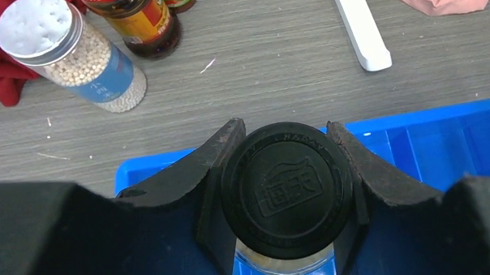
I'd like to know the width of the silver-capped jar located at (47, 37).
6.0 cm

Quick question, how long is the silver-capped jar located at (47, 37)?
15.2 cm

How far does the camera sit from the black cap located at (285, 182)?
8.8 cm

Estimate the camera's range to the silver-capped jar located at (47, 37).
25.9 cm

